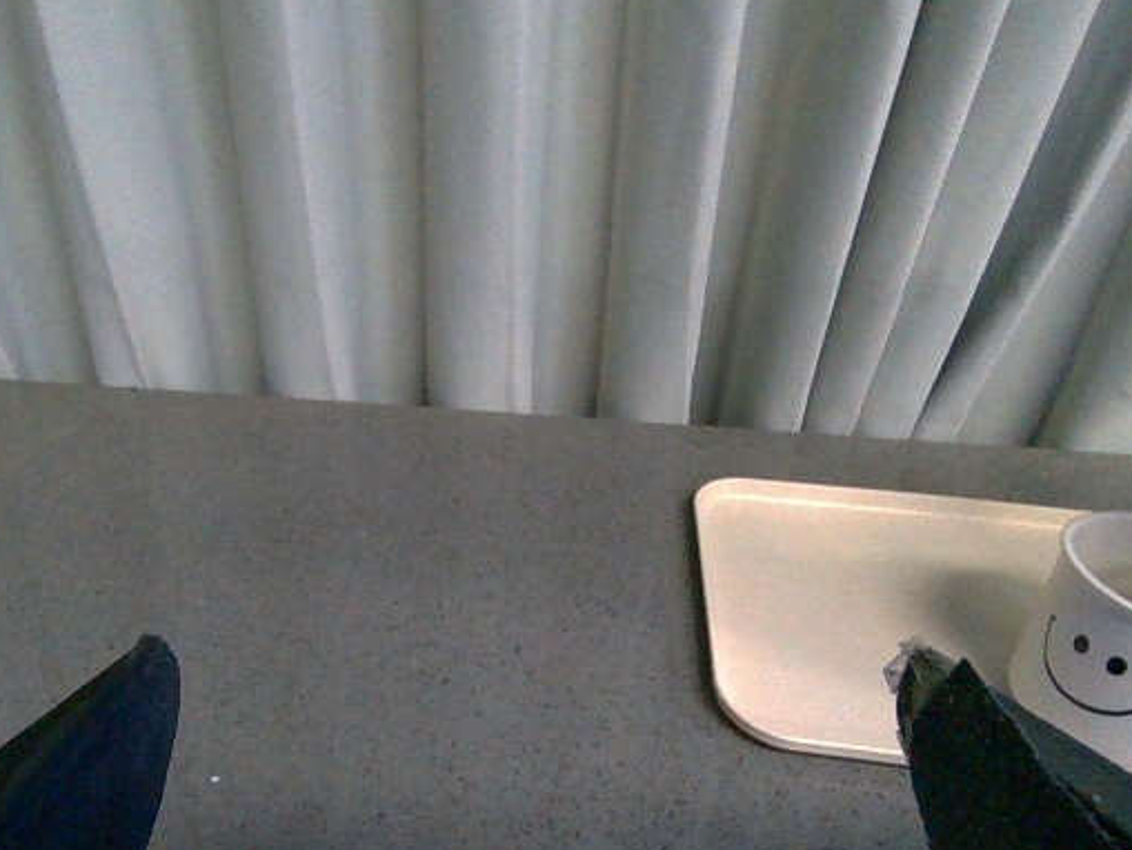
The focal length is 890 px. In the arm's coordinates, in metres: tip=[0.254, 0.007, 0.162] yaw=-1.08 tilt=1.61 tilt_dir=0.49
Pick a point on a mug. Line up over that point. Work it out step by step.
Mug: pixel (1086, 666)
Spot straight below the gripper: below the picture
Error right in the picture ≈ 0.263 m
Error up in the picture ≈ 0.211 m
Picture right, in the arm's axes = (cos(yaw), sin(yaw)) = (cos(-1.08), sin(-1.08)) = (0.471, -0.882)
Picture up, in the arm's axes = (-sin(yaw), cos(yaw)) = (0.882, 0.471)
Move = error right × picture right + error up × picture up = 0.263 × (0.471, -0.882) + 0.211 × (0.882, 0.471) = (0.310, -0.133) m
Goal = tip + move = (0.254, 0.007) + (0.310, -0.133) = (0.564, -0.126) m
Distance to move = √(0.310² + (-0.133)²) = 0.337 m
Lined up before moving (within 0.02 m)? 0.337 ≥ 0.02, so no
